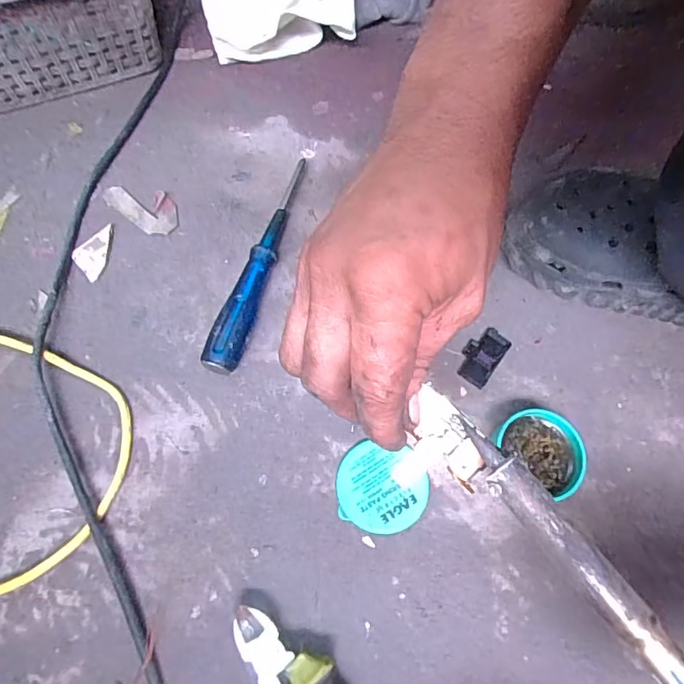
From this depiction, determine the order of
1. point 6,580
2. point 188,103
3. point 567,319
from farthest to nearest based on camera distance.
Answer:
point 188,103
point 567,319
point 6,580

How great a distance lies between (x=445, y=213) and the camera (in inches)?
7.09

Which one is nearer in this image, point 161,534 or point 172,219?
point 161,534

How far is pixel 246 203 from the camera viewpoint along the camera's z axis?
1.408ft

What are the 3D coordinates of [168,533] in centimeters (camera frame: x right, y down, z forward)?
(-11.7, 13.0, 34.0)

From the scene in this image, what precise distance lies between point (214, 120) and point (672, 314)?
1.382ft

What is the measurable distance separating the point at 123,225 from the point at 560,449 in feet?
1.253

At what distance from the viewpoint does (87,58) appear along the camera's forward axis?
1.434 ft

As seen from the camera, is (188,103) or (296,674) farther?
(188,103)

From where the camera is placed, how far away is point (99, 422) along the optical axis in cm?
36.4

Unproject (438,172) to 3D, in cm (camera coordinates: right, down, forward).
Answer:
(3.6, -6.3, 18.7)

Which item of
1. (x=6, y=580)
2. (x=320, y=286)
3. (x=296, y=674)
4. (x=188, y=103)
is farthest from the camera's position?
(x=188, y=103)

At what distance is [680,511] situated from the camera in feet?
1.181

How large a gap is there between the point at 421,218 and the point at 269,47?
15.28 inches

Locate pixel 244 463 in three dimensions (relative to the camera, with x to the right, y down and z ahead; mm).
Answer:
(-69, 86, 358)

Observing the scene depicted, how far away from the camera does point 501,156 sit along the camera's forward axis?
19.3cm

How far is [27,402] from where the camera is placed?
0.366 meters

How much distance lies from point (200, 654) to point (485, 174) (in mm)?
321

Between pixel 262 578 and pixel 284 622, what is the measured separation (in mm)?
30

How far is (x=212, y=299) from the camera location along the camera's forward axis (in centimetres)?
39.9

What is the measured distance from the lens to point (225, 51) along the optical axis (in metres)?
0.466

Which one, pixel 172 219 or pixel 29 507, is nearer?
pixel 29 507

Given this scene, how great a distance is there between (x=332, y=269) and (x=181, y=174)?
310 millimetres
